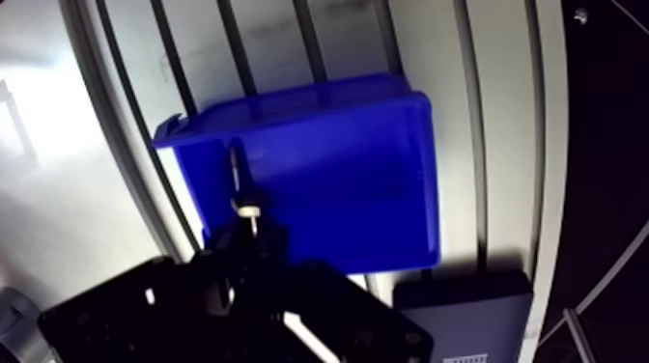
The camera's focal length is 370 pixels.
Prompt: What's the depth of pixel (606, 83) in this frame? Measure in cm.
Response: 101.1

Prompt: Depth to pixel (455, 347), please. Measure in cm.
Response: 34.2

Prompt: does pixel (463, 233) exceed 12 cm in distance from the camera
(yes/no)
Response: yes

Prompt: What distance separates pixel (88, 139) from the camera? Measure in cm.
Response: 26.8

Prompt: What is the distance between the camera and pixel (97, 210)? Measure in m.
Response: 0.306

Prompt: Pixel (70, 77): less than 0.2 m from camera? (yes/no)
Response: no

